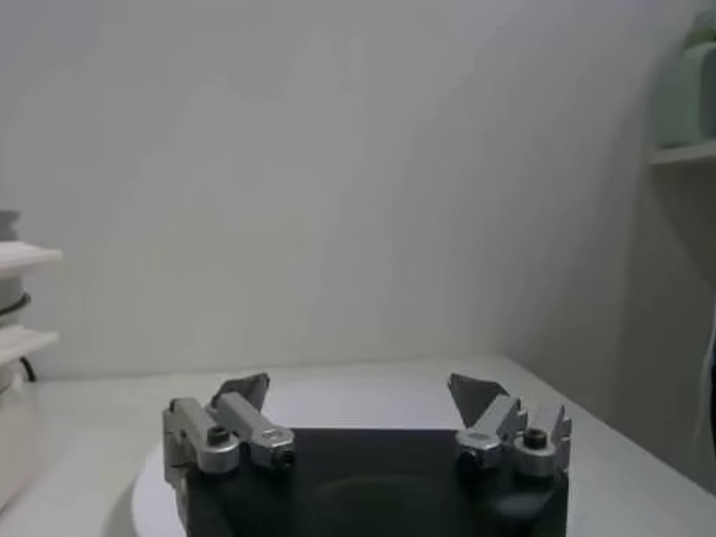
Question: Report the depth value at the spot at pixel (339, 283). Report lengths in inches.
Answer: It's roughly 26 in from the lens.

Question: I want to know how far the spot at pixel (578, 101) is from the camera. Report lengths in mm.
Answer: That's 677 mm.

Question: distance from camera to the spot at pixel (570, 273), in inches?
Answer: It's roughly 28 in from the lens.

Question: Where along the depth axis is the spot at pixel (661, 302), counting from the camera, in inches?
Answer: Somewhere near 29 in.

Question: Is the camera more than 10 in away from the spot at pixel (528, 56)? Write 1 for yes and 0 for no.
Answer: 1

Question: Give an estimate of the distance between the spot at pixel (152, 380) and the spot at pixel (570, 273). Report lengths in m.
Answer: 0.61 m

